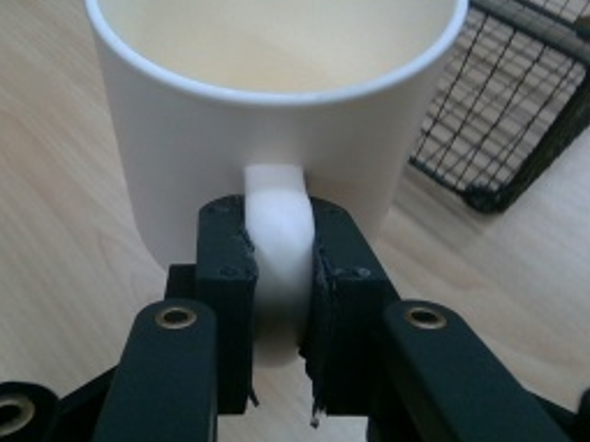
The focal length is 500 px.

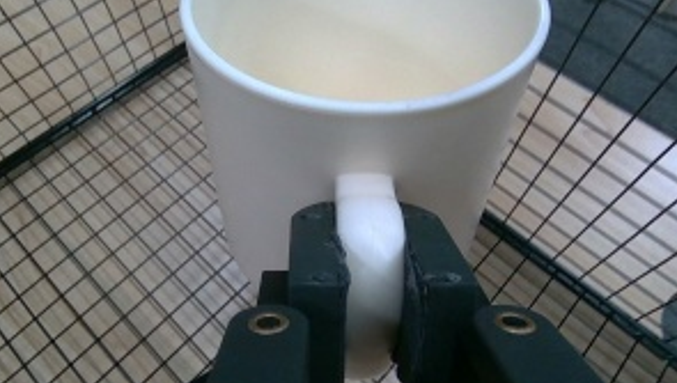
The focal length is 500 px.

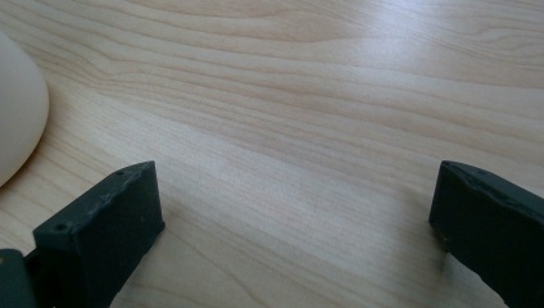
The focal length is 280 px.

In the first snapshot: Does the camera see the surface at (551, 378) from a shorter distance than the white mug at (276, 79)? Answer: No
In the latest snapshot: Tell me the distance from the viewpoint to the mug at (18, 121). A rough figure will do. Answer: 10 centimeters
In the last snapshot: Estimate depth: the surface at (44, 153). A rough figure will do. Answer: 11 centimeters
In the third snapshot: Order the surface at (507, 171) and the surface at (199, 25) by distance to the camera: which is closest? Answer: The surface at (507, 171)
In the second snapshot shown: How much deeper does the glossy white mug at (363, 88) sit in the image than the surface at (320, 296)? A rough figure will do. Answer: 12 centimeters
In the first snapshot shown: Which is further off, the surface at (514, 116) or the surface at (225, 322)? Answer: The surface at (514, 116)
